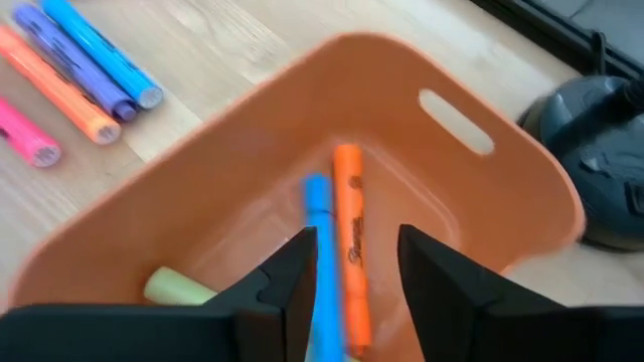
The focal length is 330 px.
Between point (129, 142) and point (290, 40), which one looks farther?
point (290, 40)

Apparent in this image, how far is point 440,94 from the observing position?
173mm

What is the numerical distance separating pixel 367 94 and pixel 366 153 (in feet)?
0.148

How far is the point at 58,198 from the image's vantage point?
202mm

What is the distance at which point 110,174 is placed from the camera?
0.211 meters

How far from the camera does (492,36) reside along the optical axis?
0.939 ft

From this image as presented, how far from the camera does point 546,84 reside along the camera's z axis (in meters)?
0.271

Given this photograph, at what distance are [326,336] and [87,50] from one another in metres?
0.248

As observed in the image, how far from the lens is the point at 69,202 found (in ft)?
0.662

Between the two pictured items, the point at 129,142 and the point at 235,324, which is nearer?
the point at 235,324

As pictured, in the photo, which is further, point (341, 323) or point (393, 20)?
point (393, 20)

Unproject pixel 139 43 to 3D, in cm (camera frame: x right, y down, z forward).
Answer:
(-14.5, -10.9, 25.3)

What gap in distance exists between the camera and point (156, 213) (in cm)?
15.0

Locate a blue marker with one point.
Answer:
(320, 241)

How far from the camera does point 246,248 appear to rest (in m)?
0.198

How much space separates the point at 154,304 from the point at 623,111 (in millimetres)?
324

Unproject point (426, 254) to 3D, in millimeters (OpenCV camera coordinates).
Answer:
(26, 18, 82)

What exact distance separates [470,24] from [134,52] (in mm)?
283
